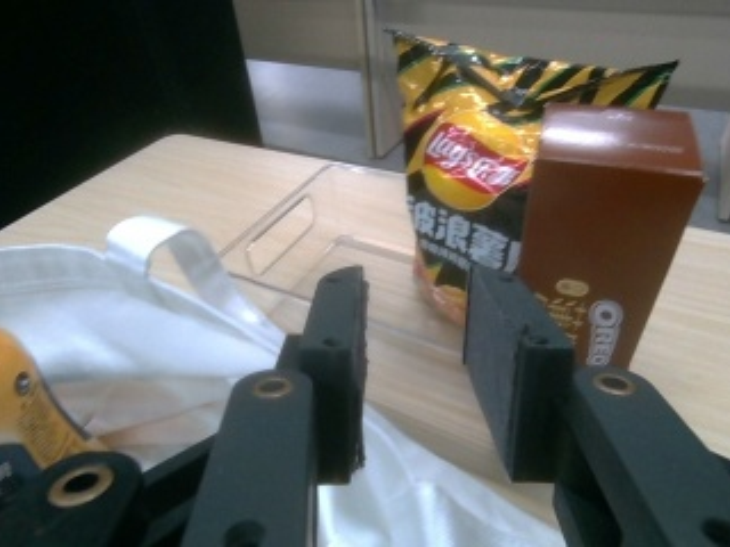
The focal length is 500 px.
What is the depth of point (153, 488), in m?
0.060
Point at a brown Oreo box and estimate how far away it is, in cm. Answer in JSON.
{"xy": [605, 229], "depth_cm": 17.7}
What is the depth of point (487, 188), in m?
0.251
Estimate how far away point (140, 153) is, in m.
0.639
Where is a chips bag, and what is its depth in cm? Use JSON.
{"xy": [471, 149], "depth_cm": 26.1}
